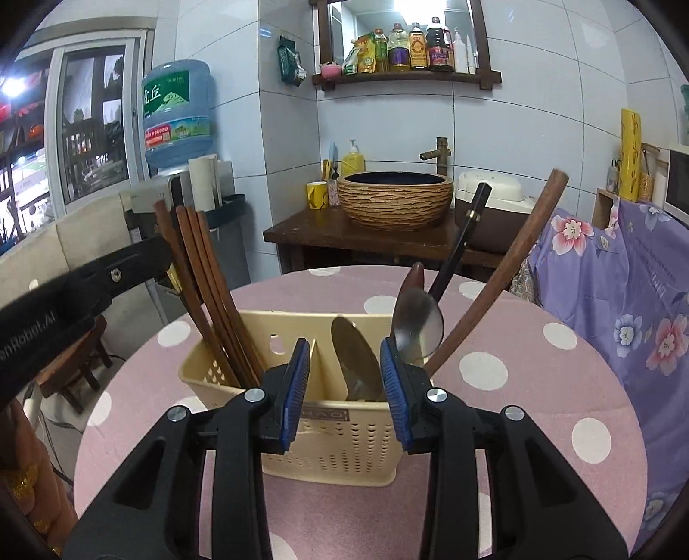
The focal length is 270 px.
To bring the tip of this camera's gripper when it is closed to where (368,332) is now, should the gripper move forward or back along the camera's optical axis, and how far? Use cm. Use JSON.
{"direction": "forward", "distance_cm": 4.5}

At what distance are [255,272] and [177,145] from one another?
0.59 metres

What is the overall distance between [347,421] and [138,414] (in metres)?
0.32

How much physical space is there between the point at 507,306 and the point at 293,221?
74.2 cm

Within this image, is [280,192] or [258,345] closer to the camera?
[258,345]

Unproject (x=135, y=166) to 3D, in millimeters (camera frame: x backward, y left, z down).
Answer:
(-744, 845, -451)

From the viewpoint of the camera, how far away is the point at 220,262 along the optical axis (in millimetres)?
894

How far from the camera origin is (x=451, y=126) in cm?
86.4

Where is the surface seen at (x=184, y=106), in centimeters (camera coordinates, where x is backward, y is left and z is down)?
(-59.5, 51.5, -54.9)

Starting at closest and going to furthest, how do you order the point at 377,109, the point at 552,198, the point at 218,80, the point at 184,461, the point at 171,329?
1. the point at 184,461
2. the point at 552,198
3. the point at 171,329
4. the point at 218,80
5. the point at 377,109

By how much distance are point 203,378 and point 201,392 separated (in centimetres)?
2.4

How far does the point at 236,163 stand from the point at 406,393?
3.183 ft

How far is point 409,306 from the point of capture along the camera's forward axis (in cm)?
13.5

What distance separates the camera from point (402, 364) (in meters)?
0.10

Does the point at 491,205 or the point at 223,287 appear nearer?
the point at 223,287

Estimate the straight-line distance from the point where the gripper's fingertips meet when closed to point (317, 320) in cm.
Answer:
5.1

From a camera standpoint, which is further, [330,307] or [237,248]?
[237,248]

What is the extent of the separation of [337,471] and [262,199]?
867 mm

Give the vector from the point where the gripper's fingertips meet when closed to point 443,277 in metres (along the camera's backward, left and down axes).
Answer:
(-0.014, -0.055, -0.037)

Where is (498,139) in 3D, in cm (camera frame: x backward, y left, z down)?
(-81.4, -60.7, -54.6)

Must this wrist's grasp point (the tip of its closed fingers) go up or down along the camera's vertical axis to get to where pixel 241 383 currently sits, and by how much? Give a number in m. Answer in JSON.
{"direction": "down", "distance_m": 0.042}

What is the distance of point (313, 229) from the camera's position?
823 millimetres

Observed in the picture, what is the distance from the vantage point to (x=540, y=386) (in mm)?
254

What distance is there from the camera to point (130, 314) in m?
0.80

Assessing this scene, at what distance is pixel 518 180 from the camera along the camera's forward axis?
85.7 cm

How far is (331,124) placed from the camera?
1.03m

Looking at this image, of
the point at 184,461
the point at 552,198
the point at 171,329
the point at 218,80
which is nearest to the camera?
the point at 184,461
